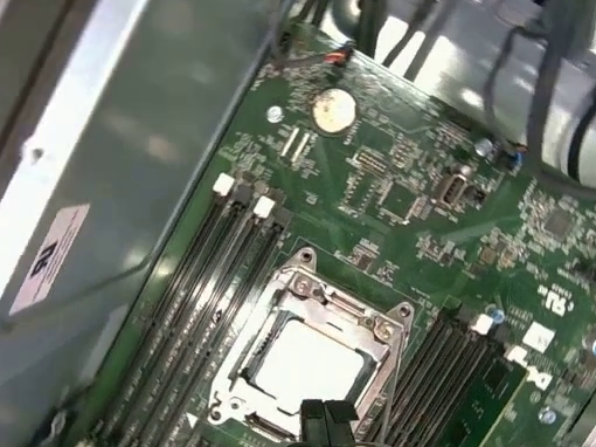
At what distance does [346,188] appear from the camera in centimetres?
22.8

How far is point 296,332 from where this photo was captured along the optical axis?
0.225m

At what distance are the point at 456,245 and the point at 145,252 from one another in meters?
0.150

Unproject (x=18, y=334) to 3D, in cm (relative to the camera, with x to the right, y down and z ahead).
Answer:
(-7.6, 3.0, 12.4)

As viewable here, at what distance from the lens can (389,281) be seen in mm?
232

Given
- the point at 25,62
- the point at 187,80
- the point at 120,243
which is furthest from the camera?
the point at 120,243

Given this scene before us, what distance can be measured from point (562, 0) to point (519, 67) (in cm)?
9.0

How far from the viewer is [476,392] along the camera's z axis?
226 mm

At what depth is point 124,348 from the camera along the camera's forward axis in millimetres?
233

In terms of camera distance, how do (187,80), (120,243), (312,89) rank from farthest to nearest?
(312,89) > (120,243) > (187,80)

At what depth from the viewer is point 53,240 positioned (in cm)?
11.5

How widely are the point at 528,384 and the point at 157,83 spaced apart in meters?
0.228

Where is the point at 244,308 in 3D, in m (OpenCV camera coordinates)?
(-0.027, 0.043, 0.231)

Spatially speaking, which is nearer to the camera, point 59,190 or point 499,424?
point 59,190

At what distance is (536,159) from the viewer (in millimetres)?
199

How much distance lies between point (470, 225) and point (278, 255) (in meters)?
0.096

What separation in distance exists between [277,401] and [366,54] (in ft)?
0.589

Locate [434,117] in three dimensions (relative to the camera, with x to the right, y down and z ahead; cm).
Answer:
(6.6, -5.1, 22.6)

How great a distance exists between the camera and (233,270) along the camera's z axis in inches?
9.00

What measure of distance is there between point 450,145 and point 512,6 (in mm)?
78

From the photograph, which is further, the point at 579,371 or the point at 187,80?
the point at 579,371

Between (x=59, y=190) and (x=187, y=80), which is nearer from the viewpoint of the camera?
(x=59, y=190)

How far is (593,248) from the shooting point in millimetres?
230
